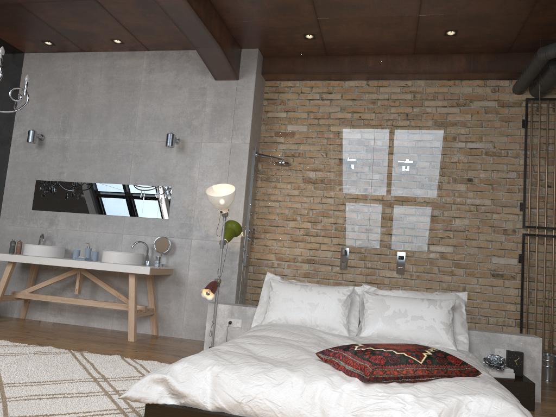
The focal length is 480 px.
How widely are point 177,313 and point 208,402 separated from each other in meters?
3.24

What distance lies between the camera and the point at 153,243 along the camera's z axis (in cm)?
556

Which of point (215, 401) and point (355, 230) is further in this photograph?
point (355, 230)

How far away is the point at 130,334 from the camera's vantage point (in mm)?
4913

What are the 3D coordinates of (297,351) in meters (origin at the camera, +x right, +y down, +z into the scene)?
(0.12, 0.83, 2.81)

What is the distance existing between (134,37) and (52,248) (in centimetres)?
258

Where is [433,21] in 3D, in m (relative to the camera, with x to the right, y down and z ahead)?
(1.47, -1.77, 4.55)

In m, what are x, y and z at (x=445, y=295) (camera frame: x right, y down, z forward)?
(1.38, 0.71, 3.97)

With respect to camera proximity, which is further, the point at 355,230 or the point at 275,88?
the point at 275,88

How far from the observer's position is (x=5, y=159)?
20.0ft

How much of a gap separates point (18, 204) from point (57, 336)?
2058 millimetres

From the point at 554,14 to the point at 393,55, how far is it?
146 centimetres

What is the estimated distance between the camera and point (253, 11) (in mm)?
4765

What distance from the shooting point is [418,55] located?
4.54 m

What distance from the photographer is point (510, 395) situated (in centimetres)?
232

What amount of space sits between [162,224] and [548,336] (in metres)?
4.27

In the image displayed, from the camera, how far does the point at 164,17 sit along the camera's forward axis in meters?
5.03

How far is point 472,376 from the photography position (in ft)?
8.18

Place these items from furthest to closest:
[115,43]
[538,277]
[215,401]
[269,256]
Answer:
[115,43] > [538,277] > [269,256] > [215,401]

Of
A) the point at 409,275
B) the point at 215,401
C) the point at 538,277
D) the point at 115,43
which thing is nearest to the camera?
the point at 215,401

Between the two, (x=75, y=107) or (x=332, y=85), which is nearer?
(x=332, y=85)

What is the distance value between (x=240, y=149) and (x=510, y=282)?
8.99 feet

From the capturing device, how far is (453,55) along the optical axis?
447cm
